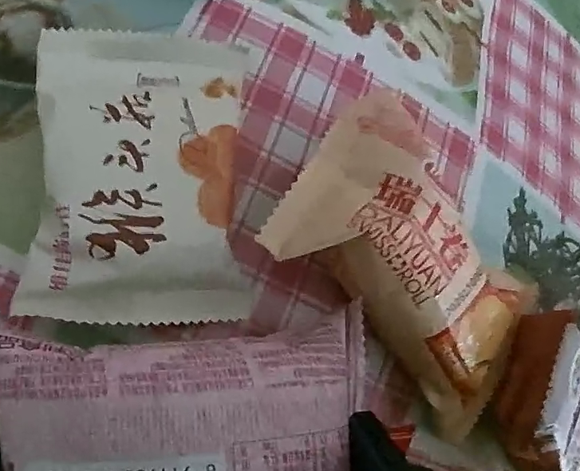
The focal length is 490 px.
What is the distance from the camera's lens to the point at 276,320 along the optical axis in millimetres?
145

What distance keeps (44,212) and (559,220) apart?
0.213 m

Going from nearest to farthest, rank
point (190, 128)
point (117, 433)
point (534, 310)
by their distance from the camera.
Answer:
1. point (117, 433)
2. point (190, 128)
3. point (534, 310)

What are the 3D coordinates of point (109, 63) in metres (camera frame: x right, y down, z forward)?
(-0.049, -0.051, 0.128)

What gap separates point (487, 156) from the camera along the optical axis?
19.6 cm

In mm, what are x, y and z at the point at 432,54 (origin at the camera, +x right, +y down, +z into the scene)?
(64, -78, 198)

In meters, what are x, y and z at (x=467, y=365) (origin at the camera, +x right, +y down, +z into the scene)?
(0.054, 0.036, 0.136)

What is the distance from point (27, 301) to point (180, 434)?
5.3cm

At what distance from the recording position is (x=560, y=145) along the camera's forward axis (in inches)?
8.73

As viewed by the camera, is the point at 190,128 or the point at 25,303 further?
the point at 190,128

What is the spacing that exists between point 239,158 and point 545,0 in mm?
233

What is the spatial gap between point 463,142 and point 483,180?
0.056 feet

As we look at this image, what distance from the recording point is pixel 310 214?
4.80 inches

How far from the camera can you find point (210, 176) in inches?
4.98

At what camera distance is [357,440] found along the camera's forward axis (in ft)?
0.330

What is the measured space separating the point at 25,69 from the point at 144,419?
11.4 centimetres

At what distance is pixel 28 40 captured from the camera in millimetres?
135

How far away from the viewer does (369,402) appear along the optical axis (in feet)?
0.496

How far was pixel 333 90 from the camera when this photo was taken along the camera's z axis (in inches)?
6.81

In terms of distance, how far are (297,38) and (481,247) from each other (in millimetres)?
105

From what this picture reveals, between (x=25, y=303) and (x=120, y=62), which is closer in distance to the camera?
(x=25, y=303)

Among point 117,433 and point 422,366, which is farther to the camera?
point 422,366

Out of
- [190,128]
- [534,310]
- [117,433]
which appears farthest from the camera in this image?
[534,310]
